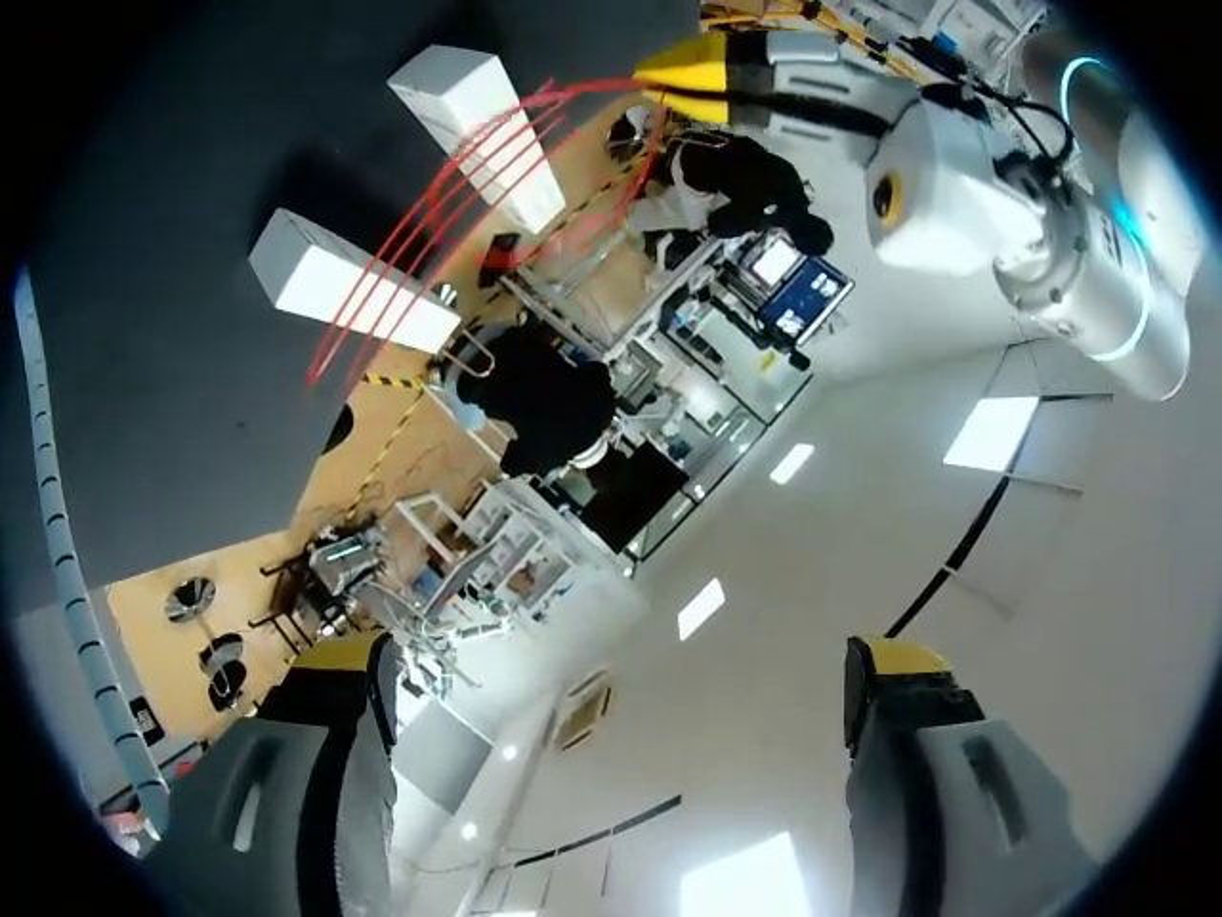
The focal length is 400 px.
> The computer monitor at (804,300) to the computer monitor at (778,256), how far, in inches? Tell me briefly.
It comes to 13.4 inches.
